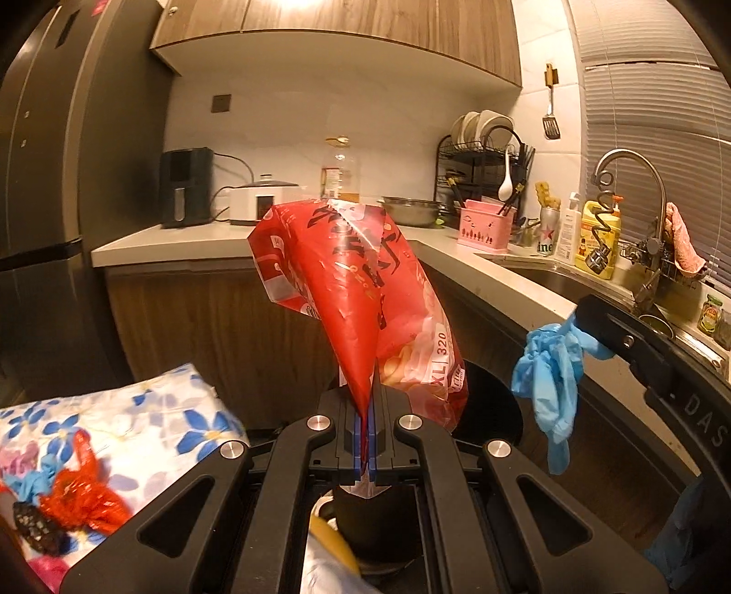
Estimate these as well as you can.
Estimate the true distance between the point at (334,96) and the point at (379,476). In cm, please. 139 centimeters.
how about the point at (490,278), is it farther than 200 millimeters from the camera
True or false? True.
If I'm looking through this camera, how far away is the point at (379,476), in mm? 66 millimeters.
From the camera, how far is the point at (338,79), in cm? 101 centimeters.
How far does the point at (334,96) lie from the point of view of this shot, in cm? 104 centimeters.
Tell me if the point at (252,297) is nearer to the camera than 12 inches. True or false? False.
